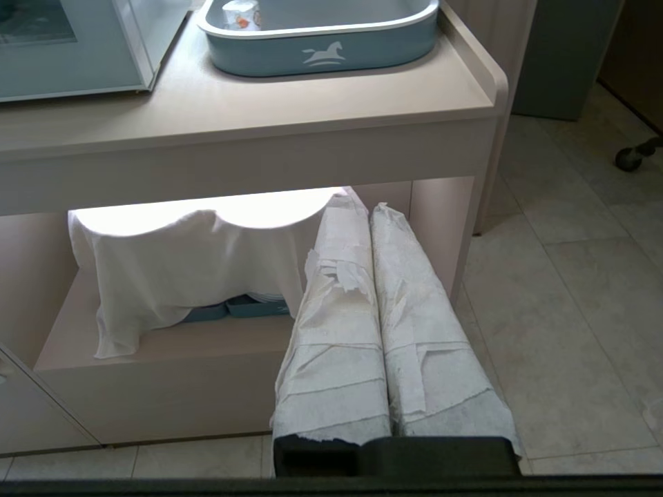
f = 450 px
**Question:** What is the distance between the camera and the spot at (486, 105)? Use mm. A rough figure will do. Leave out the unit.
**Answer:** 524

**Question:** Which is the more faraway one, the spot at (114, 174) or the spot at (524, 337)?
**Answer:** spot at (524, 337)

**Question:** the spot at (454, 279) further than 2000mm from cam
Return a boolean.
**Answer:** false

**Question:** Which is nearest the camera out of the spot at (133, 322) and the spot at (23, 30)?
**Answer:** spot at (23, 30)

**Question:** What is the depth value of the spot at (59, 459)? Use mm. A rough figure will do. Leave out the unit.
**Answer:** 1138

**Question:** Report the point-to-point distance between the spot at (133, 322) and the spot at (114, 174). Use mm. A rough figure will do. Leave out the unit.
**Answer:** 423

